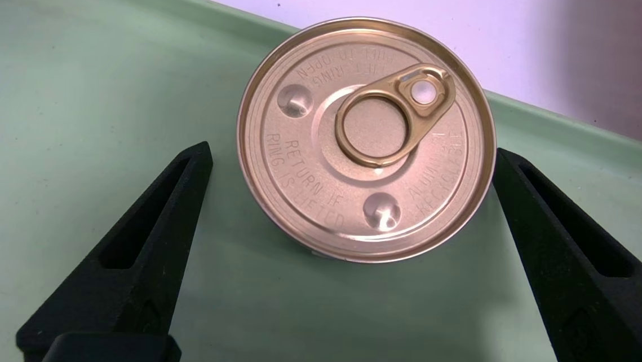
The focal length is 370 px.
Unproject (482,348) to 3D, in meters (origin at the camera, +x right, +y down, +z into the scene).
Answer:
(0.051, 0.053, 0.116)

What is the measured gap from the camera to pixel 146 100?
13.0 cm

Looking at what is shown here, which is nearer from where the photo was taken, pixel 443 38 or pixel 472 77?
pixel 472 77

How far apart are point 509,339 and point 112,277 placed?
0.115 metres

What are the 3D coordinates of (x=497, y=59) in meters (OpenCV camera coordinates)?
(0.070, -0.049, 0.145)

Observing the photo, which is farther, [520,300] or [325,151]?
[520,300]

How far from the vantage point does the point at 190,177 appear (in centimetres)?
9.9

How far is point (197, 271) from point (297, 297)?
33 millimetres

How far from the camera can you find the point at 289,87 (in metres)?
0.097

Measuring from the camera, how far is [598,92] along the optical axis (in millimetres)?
144

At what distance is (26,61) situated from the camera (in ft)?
0.430

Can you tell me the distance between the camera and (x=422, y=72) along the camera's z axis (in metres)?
0.098

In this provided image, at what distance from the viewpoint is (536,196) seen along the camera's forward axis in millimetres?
92

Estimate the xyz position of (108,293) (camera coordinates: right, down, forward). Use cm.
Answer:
(-3.9, 2.1, 6.6)

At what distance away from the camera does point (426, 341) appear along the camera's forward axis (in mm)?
115

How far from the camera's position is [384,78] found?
9.8 cm

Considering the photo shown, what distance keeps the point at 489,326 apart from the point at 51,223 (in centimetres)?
14.5

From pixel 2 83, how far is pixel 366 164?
0.134 m

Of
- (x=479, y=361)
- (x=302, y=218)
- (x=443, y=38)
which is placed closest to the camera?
(x=302, y=218)

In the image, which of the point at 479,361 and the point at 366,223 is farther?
the point at 479,361

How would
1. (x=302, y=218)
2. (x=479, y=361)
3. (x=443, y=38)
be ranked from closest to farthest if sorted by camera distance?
(x=302, y=218)
(x=479, y=361)
(x=443, y=38)

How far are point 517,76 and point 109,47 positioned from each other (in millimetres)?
157
